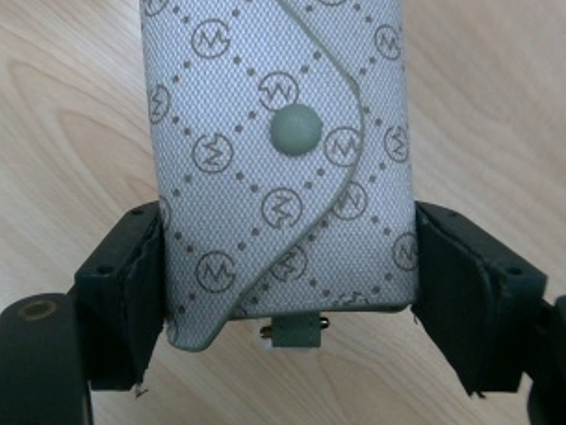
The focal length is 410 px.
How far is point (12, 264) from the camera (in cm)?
16.2
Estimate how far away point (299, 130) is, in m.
0.080
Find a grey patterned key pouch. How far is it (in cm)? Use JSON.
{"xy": [273, 58], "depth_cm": 8.0}
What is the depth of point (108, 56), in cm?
16.7
